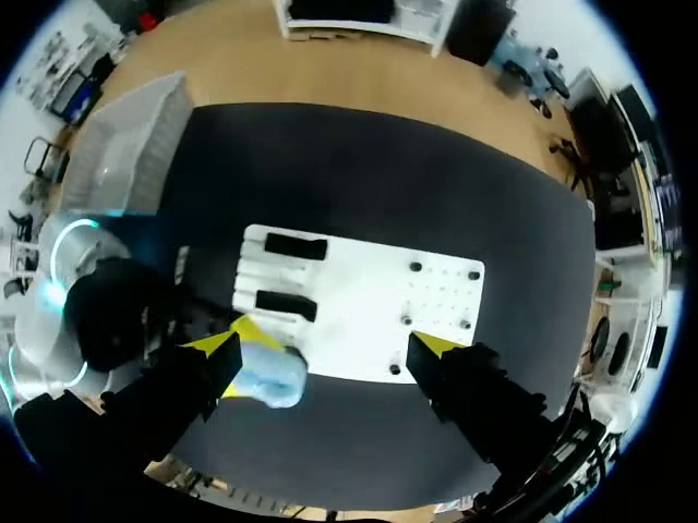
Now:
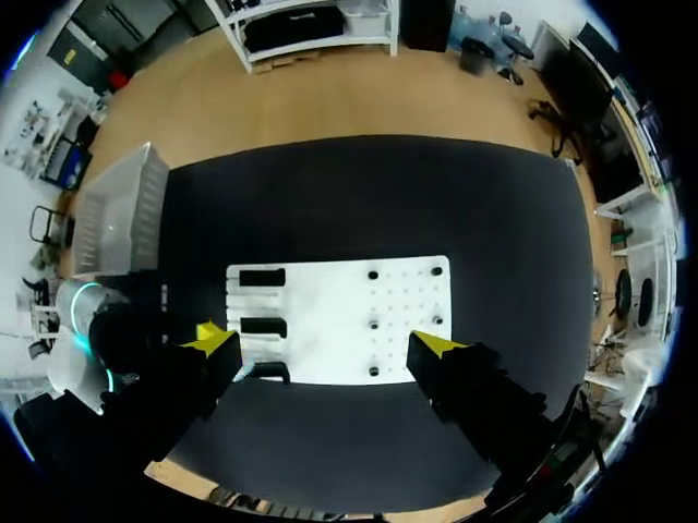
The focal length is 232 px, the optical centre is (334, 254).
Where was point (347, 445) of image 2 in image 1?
[345, 442]
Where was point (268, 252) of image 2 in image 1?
[298, 218]
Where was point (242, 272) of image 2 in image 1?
[270, 236]
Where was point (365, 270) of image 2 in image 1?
[408, 260]
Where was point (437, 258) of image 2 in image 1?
[476, 263]
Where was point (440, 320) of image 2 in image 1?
[468, 326]
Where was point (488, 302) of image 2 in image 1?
[508, 315]
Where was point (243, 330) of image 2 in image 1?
[257, 305]
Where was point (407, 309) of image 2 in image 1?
[439, 309]
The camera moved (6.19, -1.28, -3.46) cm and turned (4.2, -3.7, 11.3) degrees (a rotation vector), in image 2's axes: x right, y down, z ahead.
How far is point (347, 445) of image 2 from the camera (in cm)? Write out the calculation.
In image 1: (345, 442)
Lens distortion: too large to triangulate
Depth by eye ≈ 24.8 cm
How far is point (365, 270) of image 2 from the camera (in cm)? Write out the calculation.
In image 1: (408, 260)
Lens distortion: small
With the camera's turn undone = (408, 260) rotated by (-4.2, 3.7, -11.3) degrees = (426, 261)
Disparity in x = 426 - 365 = 61 px
Pixels from centre = 426 - 334 = 92 px
Depth = (focal length × move right - pixels from centre × move ahead) / disparity = (232 × 6.19 - 92 × (-3.46)) / 61 = (1436.08 - (-318.32)) / 61 = 1754.4 / 61 = 28.8 cm
